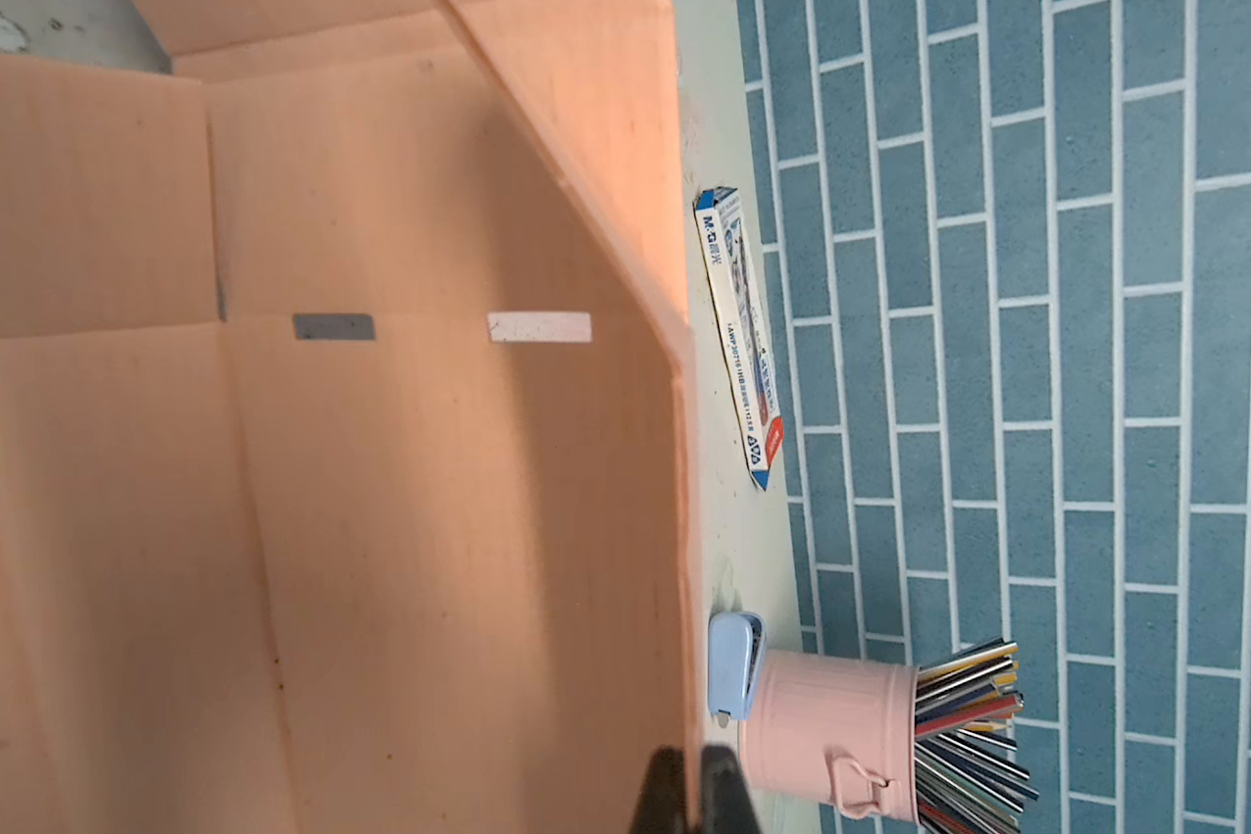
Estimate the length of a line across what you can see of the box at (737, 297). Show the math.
Real size ≈ 19.2 cm
Edges: (715, 189), (772, 464)
Size in the image = sqrt((772 - 715)^2 + (464 - 189)^2) = 281 px
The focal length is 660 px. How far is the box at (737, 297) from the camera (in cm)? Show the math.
Depth = focal length * real size / size in the image = 660 * 19.2 / 281 = 45.1 cm
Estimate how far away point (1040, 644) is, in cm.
56.7
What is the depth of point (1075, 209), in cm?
48.7
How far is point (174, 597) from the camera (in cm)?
13.1
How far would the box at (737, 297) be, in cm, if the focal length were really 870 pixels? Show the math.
Depth = focal length * real size / size in the image = 870 * 19.2 / 281 = 59.4 cm
